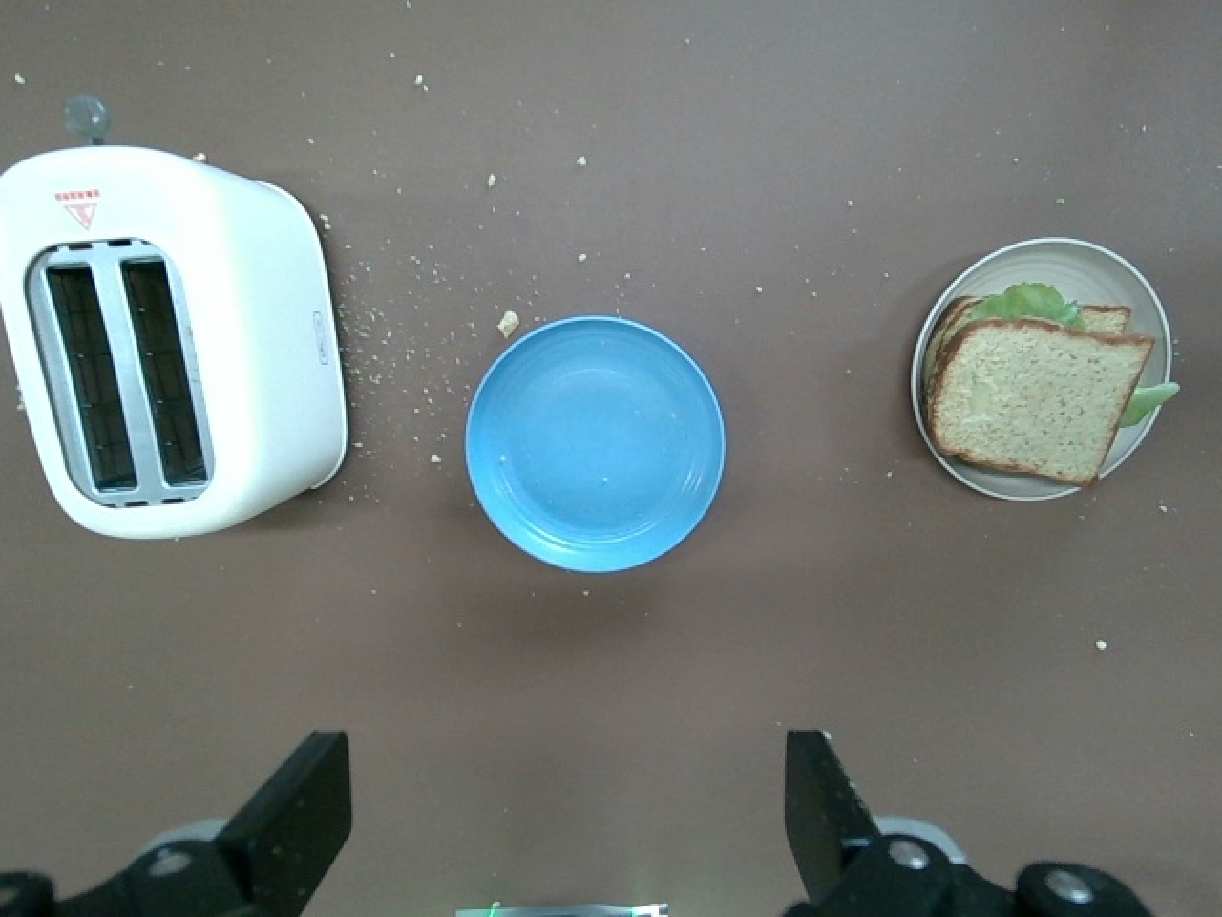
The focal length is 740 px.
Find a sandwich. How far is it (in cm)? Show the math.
Position in the image: (1028, 373)
Edge pixels: (1026, 472), (1068, 303)
Apparent span = √((1068 - 1026)² + (472 - 303)²) = 174 px
Actual span ≈ 12.6 cm
Distance from the camera = focal length × actual span / apparent span = 740 × 12.6 / 174 = 53.6 cm
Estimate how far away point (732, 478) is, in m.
0.60
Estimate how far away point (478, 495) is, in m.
0.56
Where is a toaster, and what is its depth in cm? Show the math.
Position in the image: (167, 297)
Edge pixels: (144, 150), (198, 533)
Apparent span = √((198 - 144)² + (533 - 150)²) = 387 px
Actual span ≈ 21.4 cm
Distance from the camera = focal length × actual span / apparent span = 740 × 21.4 / 387 = 40.9 cm
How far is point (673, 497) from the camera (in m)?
0.59
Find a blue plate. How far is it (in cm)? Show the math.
Position in the image: (596, 430)
Edge pixels: (466, 444), (724, 444)
Apparent span = 724 - 466 = 258 px
Actual span ≈ 19.7 cm
Distance from the camera = focal length × actual span / apparent span = 740 × 19.7 / 258 = 56.5 cm
